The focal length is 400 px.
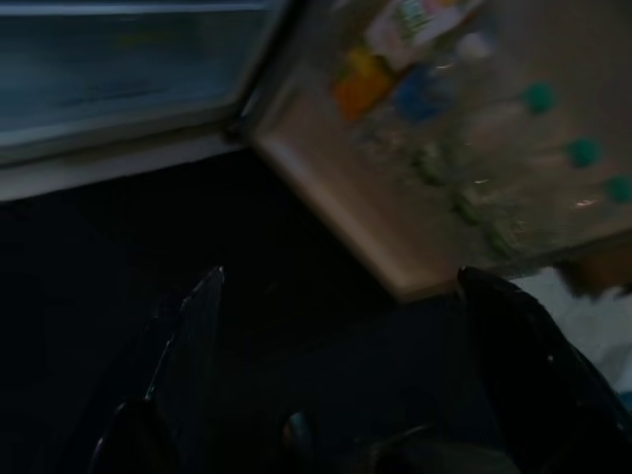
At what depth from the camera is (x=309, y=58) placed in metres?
0.533

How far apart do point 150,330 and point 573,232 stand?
0.529 meters

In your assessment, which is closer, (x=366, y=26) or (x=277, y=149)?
(x=366, y=26)

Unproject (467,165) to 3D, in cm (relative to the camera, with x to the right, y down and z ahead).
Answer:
(17.7, -7.8, 47.4)

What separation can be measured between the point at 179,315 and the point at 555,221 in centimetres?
51.0

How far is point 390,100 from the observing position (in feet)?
1.542

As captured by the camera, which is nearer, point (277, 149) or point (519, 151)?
point (519, 151)

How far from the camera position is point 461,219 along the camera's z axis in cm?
52.5

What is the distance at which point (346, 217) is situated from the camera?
772mm

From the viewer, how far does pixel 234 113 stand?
79.4 centimetres

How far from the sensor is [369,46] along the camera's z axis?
1.512 feet

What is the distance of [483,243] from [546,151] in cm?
14.7

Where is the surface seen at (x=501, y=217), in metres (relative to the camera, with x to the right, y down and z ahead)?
(0.229, -0.017, 0.501)

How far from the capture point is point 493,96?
413 mm

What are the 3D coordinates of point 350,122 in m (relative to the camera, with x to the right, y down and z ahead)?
(0.043, -0.144, 0.534)

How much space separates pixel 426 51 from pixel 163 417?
43.6cm

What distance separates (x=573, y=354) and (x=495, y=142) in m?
0.419

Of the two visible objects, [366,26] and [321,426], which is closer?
[366,26]

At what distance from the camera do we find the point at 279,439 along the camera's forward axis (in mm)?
688

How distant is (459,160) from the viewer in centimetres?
47.4

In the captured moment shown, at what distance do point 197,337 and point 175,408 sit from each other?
0.015m
